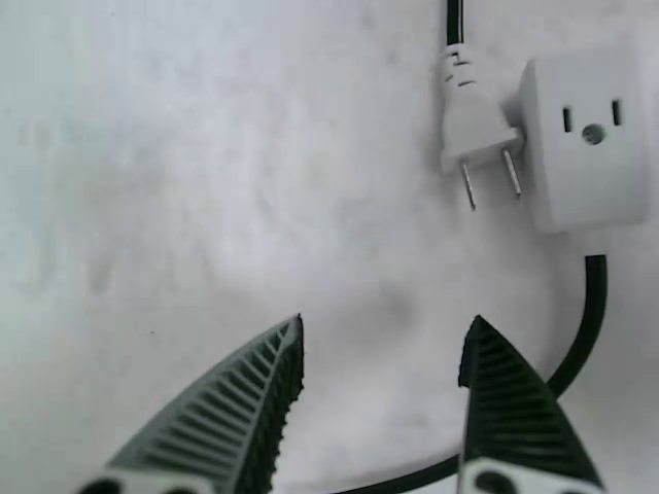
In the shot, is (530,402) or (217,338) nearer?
(530,402)

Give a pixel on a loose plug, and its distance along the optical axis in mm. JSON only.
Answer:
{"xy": [474, 124], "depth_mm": 134}

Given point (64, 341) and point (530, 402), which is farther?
point (64, 341)

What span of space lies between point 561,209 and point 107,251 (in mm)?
135

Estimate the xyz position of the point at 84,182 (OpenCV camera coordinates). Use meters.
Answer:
(-0.078, -0.019, 0.155)

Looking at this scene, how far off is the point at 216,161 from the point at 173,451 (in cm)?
9.0

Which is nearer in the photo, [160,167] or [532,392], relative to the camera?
[532,392]

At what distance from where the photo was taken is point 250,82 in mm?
145

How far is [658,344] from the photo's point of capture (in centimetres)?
12.8

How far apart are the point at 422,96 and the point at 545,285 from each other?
6.4 cm

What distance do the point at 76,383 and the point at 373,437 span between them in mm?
99

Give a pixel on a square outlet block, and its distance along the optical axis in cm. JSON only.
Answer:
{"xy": [587, 135], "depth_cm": 11.4}

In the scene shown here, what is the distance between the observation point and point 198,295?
14.9cm

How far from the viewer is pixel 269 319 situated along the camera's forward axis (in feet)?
0.476

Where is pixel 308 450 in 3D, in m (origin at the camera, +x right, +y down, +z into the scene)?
(-0.003, 0.064, 0.144)

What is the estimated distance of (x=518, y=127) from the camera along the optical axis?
13.1 centimetres

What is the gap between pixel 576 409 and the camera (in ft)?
0.429

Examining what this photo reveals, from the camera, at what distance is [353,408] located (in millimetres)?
141

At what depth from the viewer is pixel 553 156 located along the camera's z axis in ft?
0.379
